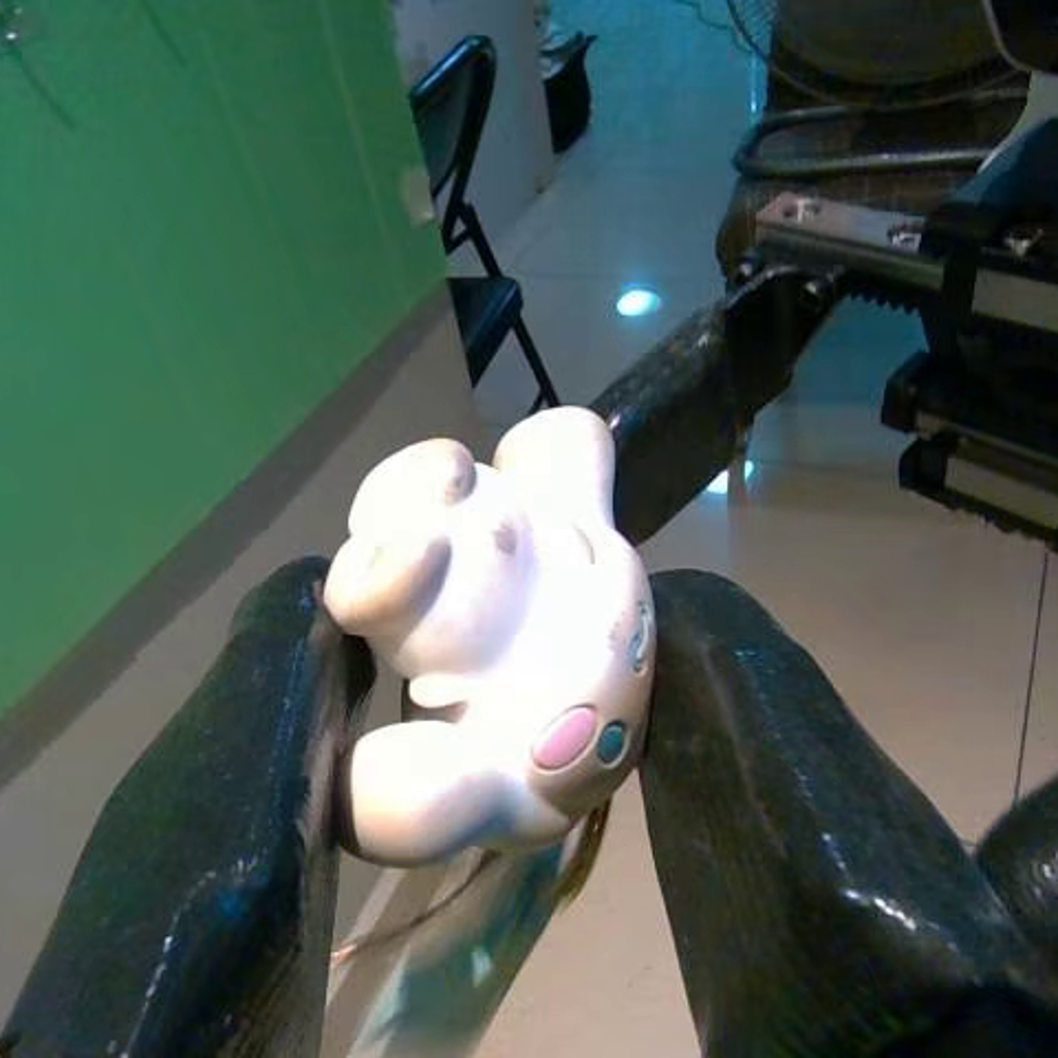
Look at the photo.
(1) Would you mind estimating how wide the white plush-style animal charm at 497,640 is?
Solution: 27 millimeters
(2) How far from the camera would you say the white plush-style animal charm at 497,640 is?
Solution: 84 millimeters
